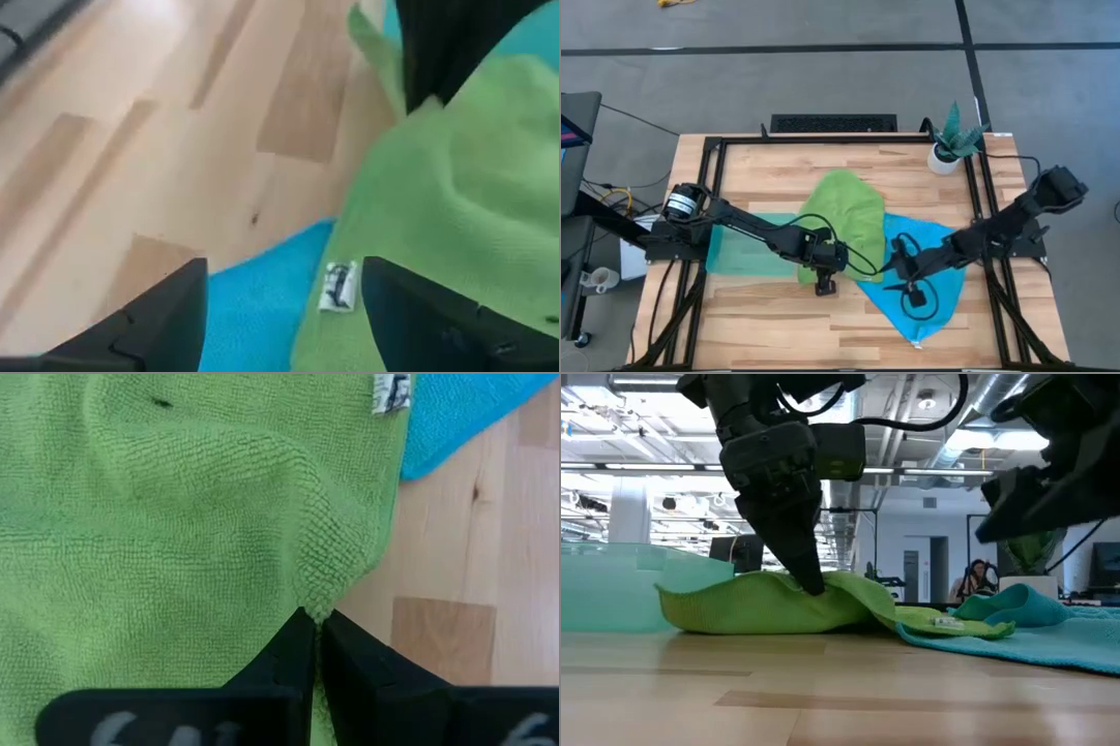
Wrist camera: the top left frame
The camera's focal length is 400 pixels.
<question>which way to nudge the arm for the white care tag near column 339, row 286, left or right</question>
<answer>right</answer>
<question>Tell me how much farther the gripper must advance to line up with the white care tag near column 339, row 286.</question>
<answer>approx. 2.2 in</answer>
